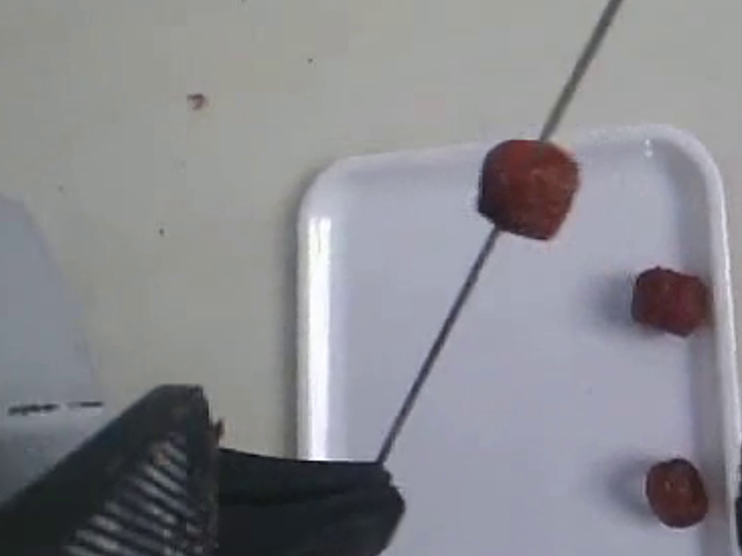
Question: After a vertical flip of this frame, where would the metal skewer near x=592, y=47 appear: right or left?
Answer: Right.

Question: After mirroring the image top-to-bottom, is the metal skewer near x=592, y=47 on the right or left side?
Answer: Right.

